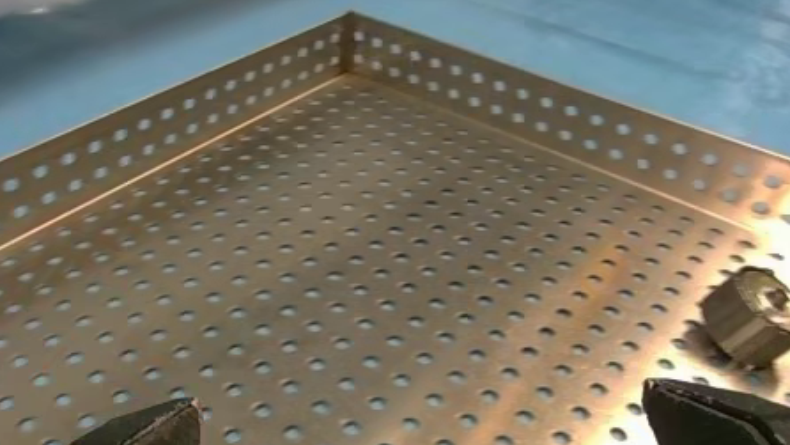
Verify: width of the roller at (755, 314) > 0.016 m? yes
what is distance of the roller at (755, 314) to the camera 27 cm
